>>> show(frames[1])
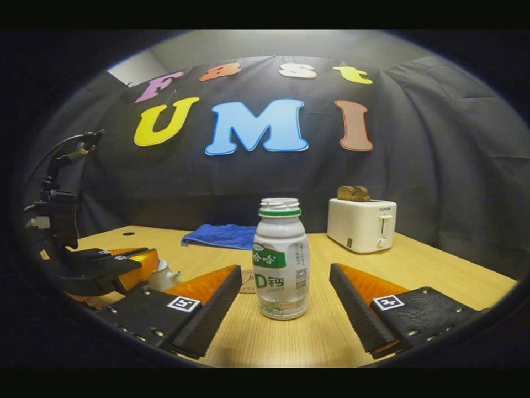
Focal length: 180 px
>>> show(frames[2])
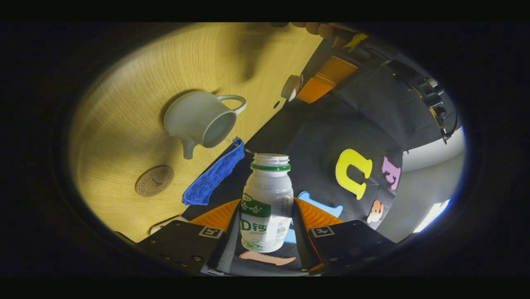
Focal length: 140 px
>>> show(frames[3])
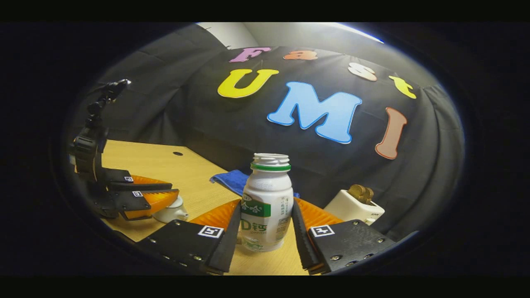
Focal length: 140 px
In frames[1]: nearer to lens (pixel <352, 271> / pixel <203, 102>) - pixel <352, 271>
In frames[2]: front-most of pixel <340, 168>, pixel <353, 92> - pixel <340, 168>
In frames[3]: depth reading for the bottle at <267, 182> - 5 in
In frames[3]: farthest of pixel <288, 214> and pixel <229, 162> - pixel <229, 162>
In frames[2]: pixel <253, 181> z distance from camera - 5 in
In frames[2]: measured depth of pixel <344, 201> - 20 in
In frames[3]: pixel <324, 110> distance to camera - 19 in
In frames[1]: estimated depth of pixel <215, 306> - 3 in
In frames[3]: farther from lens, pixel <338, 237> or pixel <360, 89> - pixel <360, 89>
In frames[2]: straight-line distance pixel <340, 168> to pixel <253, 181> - 24 in
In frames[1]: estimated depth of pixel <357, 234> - 15 in
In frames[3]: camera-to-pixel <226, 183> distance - 18 in
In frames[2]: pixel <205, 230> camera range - 3 in
